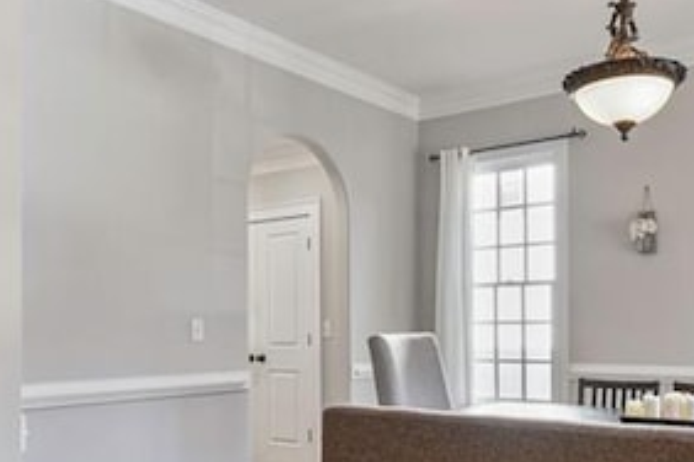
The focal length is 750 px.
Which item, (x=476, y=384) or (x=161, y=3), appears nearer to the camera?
(x=161, y=3)

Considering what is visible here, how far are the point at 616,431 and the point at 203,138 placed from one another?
3.00 metres

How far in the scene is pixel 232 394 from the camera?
14.1ft

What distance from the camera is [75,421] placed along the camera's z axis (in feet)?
11.7

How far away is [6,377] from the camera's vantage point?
7.02ft

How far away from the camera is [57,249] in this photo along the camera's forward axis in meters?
3.59

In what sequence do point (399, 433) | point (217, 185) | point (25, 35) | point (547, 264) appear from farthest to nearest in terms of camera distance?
1. point (547, 264)
2. point (217, 185)
3. point (25, 35)
4. point (399, 433)

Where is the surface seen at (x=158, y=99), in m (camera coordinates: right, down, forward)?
(-0.95, -0.65, 4.10)

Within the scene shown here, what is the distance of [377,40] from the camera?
4690 mm

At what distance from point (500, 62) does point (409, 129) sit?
1001 mm

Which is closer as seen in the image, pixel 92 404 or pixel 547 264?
pixel 92 404

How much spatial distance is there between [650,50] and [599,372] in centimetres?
204

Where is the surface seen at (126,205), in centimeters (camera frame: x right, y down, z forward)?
(-107, -11, 388)

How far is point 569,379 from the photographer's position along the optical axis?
4794mm

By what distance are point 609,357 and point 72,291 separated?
3169 millimetres

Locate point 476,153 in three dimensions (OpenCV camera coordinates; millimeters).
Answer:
(954, -540, 5451)

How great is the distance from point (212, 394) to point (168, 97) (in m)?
1.61

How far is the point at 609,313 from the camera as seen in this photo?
184 inches

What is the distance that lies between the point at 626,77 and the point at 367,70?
2.60 metres

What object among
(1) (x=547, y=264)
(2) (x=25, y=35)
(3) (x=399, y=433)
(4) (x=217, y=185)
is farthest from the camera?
(1) (x=547, y=264)

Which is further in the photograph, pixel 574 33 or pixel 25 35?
pixel 574 33

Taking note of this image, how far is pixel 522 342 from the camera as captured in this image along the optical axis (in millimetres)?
5137

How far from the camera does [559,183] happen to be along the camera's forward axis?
16.5 feet
